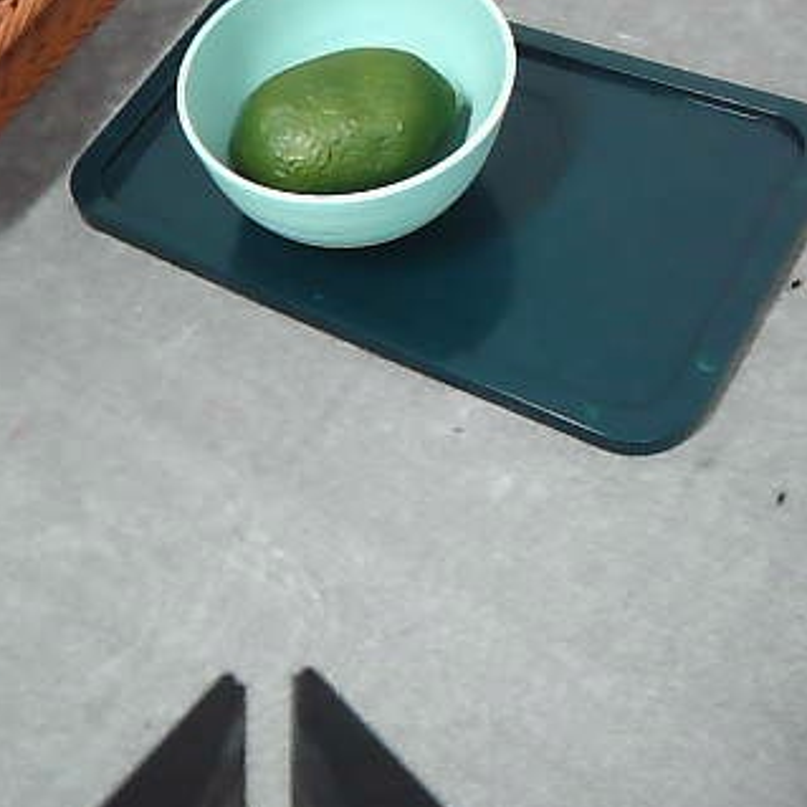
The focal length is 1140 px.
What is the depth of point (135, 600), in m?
0.380
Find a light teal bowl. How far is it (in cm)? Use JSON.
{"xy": [471, 39], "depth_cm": 41.0}
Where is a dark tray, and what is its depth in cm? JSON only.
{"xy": [648, 213], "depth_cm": 42.0}
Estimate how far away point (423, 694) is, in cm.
35.0
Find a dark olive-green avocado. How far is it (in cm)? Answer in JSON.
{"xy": [345, 117], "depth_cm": 39.9}
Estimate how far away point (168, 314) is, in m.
0.438
